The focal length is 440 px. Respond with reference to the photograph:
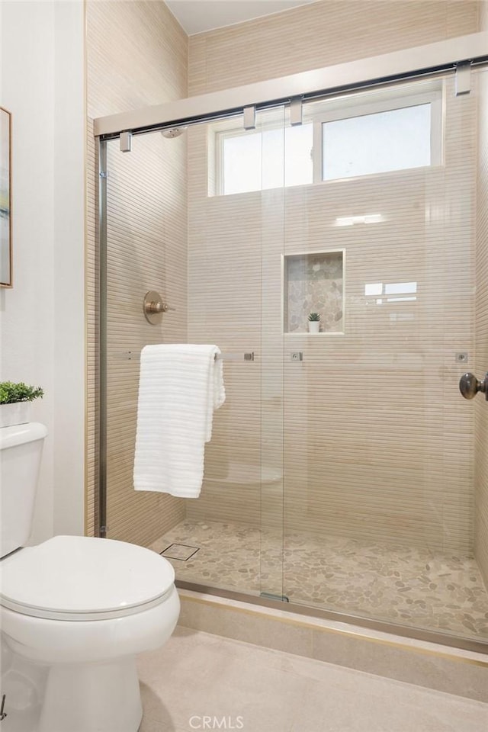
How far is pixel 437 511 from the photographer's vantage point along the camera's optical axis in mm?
1478

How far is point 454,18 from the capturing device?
2.05 metres

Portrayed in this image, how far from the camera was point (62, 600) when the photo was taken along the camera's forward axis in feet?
3.20

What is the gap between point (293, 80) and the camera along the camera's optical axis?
1.49 meters

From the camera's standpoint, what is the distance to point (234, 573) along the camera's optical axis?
5.41 feet

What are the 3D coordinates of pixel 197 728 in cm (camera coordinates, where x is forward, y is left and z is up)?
(116, 12, -95)

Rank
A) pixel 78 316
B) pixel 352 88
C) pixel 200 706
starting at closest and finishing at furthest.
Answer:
pixel 200 706, pixel 352 88, pixel 78 316

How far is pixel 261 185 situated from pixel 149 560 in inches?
51.1

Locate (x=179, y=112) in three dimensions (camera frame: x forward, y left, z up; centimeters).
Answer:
(164, 24, 95)

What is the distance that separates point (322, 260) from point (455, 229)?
0.44 meters

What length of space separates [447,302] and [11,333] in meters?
1.48

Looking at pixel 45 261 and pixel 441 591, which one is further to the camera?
pixel 45 261

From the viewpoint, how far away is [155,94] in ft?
7.22

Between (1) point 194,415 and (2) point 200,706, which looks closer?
(2) point 200,706

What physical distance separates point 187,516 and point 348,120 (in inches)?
61.5

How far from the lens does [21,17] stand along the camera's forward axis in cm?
156

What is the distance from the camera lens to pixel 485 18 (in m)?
1.77

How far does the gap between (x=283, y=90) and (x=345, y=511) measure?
1.51 metres

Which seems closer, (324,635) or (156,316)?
(324,635)

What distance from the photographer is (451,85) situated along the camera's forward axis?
1.37 m

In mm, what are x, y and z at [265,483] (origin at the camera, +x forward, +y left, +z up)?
(1629, -81, -434)

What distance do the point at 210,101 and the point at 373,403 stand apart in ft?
4.10

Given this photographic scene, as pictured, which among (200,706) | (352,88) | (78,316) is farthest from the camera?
(78,316)
